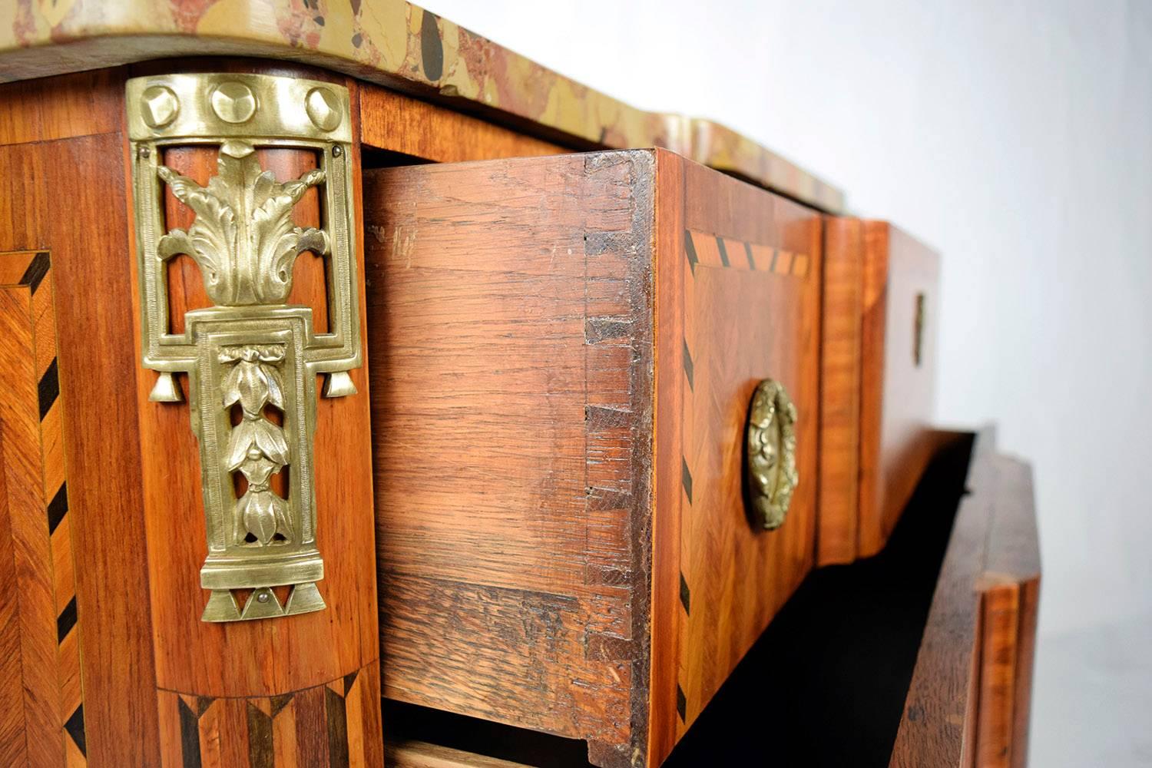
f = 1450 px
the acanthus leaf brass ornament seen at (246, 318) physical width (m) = 0.06
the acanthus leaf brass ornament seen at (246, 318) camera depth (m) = 0.41
